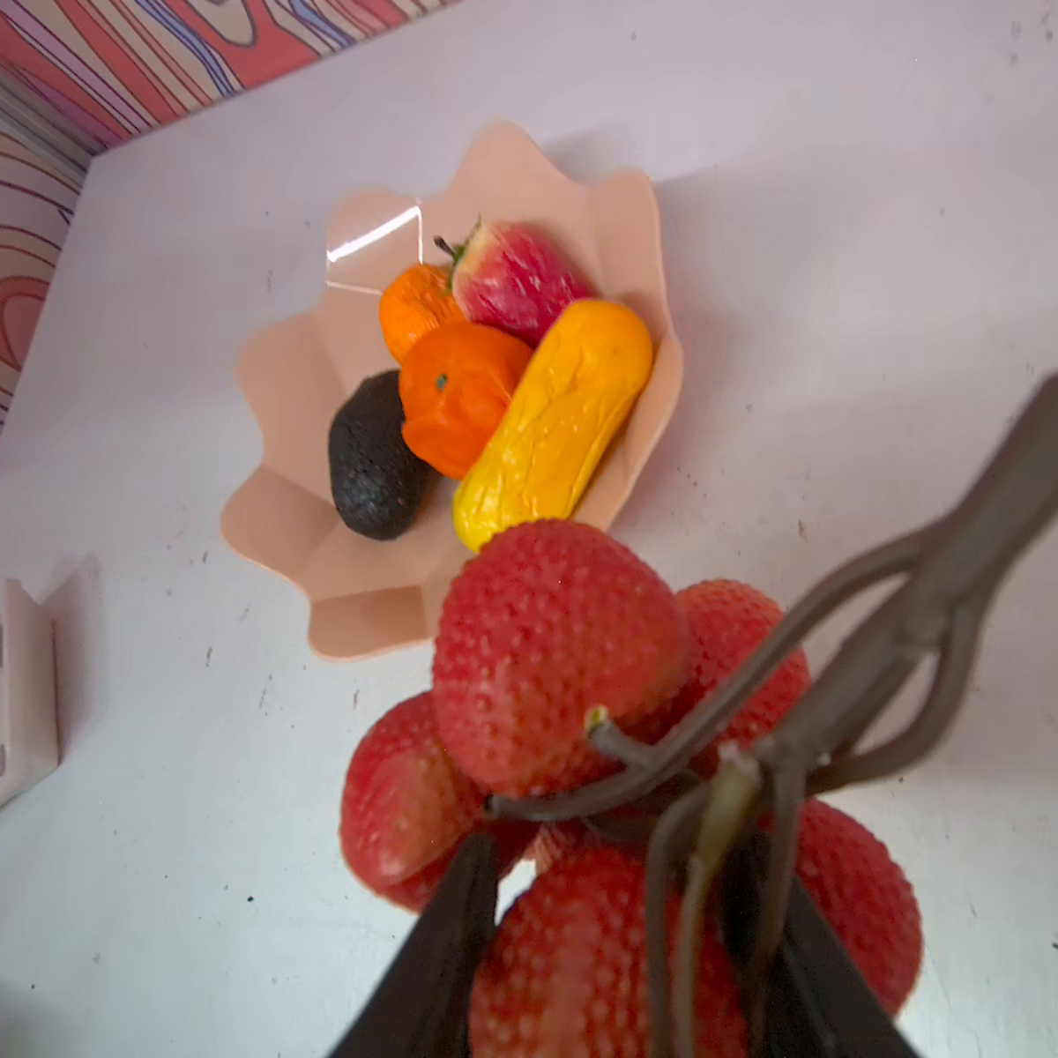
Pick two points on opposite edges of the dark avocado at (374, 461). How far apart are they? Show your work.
Real size ≈ 7.0 cm
Edge pixels: (352, 395), (400, 535)
Apparent size = √((400 − 352)² + (535 − 395)²) = 148 px
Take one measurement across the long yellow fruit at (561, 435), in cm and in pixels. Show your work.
Real size ≈ 4.3 cm
Edge pixels: (509, 405), (600, 458)
Apparent size = √((600 − 509)² + (458 − 405)²) = 105 px
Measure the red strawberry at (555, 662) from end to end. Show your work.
Real size ≈ 3.5 cm
Edge pixels: (437, 635), (676, 690)
Apparent size = √((676 − 437)² + (690 − 635)²) = 245 px
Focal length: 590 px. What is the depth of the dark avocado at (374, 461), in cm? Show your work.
Depth = focal length × real size / apparent size = 590 × 7.0 / 148 = 27.9 cm
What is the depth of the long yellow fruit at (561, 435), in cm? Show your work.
Depth = focal length × real size / apparent size = 590 × 4.3 / 105 = 24.2 cm
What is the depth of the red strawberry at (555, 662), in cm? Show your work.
Depth = focal length × real size / apparent size = 590 × 3.5 / 245 = 8.4 cm
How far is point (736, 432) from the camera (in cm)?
28.6
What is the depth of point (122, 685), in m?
0.392
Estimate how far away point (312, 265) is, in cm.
43.8
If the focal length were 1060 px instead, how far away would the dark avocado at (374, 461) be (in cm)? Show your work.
Depth = focal length × real size / apparent size = 1060 × 7.0 / 148 = 50.1 cm
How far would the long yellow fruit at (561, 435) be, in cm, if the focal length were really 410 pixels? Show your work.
Depth = focal length × real size / apparent size = 410 × 4.3 / 105 = 16.8 cm
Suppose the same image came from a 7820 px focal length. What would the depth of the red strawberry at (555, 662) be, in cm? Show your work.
Depth = focal length × real size / apparent size = 7820 × 3.5 / 245 = 111.7 cm
